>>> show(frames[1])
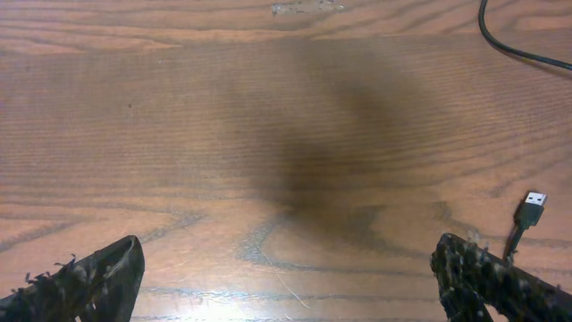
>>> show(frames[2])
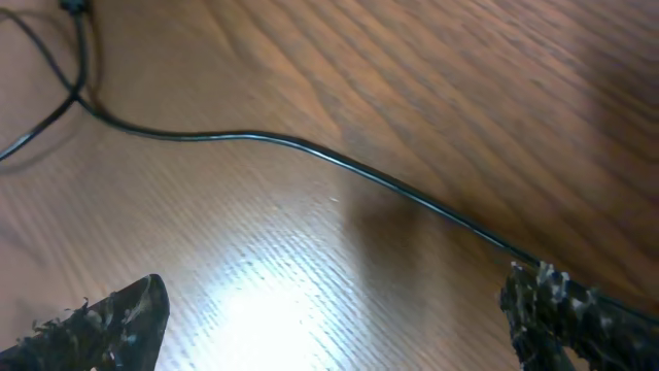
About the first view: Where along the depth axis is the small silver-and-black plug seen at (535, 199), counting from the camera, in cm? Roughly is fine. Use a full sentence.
In camera coordinates, the small silver-and-black plug seen at (535, 199) has a depth of 25 centimeters.
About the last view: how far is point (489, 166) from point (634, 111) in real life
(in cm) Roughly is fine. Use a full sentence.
The segment joining point (634, 111) and point (489, 166) has a length of 6 centimeters.
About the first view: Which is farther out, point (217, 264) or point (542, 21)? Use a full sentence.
Of point (217, 264) and point (542, 21), the one with the larger depth is point (542, 21).
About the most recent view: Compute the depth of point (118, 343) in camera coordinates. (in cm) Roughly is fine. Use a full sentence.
The picture puts point (118, 343) at a depth of 7 centimeters.
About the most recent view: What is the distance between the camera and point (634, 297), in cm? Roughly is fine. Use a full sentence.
Seen from the camera, point (634, 297) lies at a depth of 13 centimeters.
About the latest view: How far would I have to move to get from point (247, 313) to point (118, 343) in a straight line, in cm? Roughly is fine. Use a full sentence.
Measured in 3D, the distance from point (247, 313) to point (118, 343) is 10 centimeters.
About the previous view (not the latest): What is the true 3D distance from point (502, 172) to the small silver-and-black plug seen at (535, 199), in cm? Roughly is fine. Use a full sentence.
The estimated distance from the small silver-and-black plug seen at (535, 199) to point (502, 172) is 3 centimeters.
